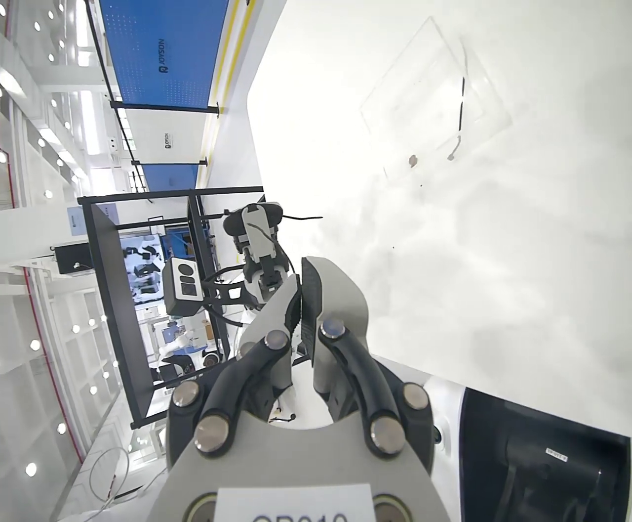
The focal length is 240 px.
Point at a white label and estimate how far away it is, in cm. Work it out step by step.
Pixel: (323, 502)
Edge pixels: (217, 502), (372, 502)
Apparent size = 372 - 217 = 155 px
Actual size ~ 3.8 cm
Distance = focal length * actual size / apparent size = 240 * 3.8 / 155 = 5.9 cm
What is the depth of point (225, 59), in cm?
210.0
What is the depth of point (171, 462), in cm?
6.3
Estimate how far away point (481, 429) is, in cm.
47.5
